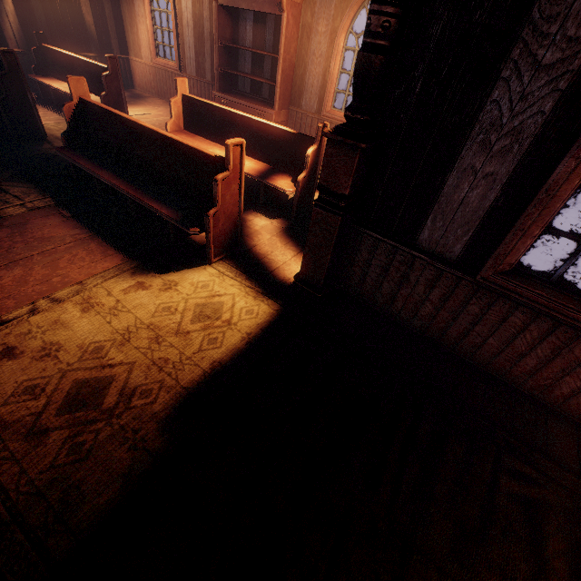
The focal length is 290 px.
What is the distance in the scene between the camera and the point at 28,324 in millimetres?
2463

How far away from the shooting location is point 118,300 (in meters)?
2.79

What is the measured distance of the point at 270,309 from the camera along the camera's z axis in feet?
9.83

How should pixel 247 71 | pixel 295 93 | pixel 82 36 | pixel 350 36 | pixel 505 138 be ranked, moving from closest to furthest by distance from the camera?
pixel 505 138 < pixel 295 93 < pixel 247 71 < pixel 82 36 < pixel 350 36

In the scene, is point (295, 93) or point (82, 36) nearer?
point (295, 93)

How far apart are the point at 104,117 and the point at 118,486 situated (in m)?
4.31

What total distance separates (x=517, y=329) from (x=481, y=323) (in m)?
0.26

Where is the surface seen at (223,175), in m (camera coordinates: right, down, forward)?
(-0.66, -1.14, 2.89)

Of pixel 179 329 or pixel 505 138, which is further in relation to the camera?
pixel 179 329

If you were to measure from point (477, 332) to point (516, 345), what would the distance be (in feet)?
0.97

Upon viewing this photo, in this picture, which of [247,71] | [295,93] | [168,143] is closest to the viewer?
[168,143]

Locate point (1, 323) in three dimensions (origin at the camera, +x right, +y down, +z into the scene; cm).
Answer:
(-243, 28, 244)

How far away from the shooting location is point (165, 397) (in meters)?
2.17

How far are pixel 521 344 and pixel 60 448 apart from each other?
3.58 meters

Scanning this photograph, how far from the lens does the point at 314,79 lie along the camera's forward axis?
20.7ft

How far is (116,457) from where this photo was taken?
1.84 m

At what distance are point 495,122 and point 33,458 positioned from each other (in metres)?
3.68

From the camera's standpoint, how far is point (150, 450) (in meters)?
1.90

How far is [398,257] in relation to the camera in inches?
111

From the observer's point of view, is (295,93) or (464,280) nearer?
(464,280)

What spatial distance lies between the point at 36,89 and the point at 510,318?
11765 mm

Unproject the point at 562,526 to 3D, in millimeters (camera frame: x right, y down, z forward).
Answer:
(1796, 1556, 1919)

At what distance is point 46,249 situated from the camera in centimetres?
324
